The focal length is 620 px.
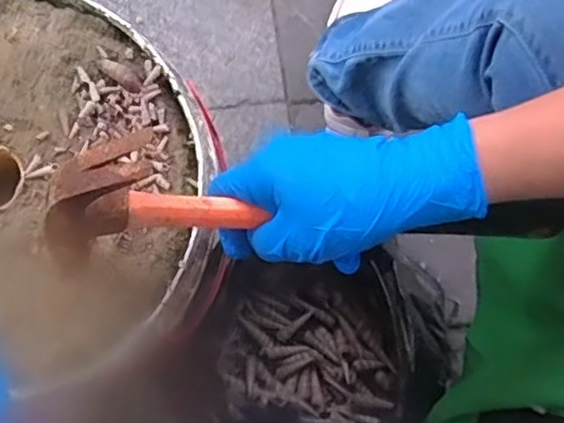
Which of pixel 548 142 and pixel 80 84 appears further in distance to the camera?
pixel 80 84

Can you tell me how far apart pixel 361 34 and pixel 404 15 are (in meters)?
0.06

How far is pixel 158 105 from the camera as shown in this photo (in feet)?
1.41

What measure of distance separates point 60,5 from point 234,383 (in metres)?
0.45

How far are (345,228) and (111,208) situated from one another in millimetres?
128

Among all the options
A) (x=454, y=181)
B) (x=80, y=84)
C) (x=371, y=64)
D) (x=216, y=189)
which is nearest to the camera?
(x=454, y=181)

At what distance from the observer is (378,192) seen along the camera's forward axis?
336 millimetres

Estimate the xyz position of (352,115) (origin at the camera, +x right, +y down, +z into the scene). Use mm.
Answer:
(75, -106, 694)

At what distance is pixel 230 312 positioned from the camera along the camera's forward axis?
0.72m

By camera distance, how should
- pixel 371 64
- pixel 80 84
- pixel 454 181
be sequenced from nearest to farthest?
pixel 454 181 → pixel 80 84 → pixel 371 64

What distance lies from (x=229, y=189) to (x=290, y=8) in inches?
20.59

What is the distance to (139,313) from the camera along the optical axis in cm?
40.1

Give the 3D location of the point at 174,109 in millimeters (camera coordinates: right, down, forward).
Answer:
(-77, -73, 432)

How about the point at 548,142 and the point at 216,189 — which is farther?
the point at 216,189

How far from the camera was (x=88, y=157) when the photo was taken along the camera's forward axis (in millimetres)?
315

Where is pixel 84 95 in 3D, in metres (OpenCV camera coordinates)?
(-0.142, -0.083, 0.425)

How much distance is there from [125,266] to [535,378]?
0.30 m

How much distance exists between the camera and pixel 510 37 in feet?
1.39

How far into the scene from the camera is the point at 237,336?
0.73 meters

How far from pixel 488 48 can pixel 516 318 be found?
0.697 ft

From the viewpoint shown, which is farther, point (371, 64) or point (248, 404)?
point (248, 404)

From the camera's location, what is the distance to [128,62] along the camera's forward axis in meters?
0.43

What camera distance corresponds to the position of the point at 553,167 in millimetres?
335
